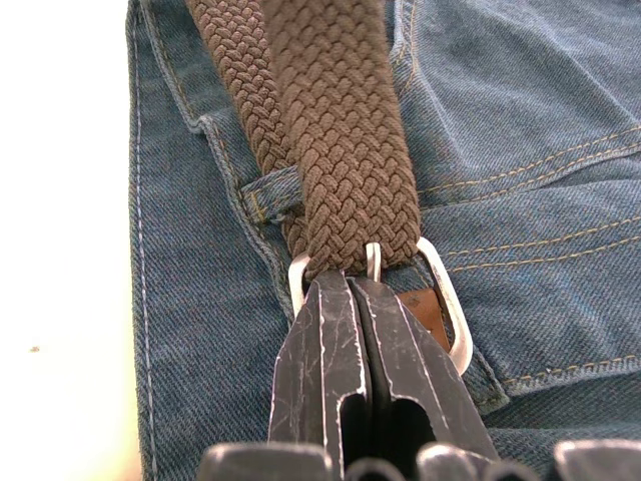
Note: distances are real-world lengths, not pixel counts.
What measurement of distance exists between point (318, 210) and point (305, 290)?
0.02 meters

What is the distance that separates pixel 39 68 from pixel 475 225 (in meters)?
0.17

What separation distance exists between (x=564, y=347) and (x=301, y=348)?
75mm

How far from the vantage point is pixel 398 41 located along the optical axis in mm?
159

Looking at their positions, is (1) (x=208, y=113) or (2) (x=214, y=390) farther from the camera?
(1) (x=208, y=113)

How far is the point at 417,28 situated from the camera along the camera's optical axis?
0.18 m

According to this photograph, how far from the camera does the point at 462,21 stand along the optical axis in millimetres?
182

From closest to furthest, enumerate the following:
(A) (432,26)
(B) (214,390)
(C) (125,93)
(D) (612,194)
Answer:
(B) (214,390)
(D) (612,194)
(C) (125,93)
(A) (432,26)

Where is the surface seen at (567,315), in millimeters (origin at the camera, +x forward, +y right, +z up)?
(106, 67, -21)

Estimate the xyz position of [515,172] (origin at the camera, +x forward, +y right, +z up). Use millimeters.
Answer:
(137, 68, 23)

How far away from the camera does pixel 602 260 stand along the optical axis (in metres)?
0.12

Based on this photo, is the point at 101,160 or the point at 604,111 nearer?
the point at 101,160

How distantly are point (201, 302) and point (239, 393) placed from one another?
2.7 centimetres

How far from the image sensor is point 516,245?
117 mm

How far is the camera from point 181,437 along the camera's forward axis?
0.299ft

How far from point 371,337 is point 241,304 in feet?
0.17

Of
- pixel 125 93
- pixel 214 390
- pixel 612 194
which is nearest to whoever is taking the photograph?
pixel 214 390

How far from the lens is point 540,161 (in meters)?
0.14

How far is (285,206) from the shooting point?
11.0 centimetres

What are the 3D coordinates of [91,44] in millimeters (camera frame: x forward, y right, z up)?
(163, -97, 81)

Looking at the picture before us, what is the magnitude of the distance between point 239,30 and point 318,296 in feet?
0.33

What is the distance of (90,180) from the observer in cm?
13.1

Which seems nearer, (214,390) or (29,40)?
(214,390)
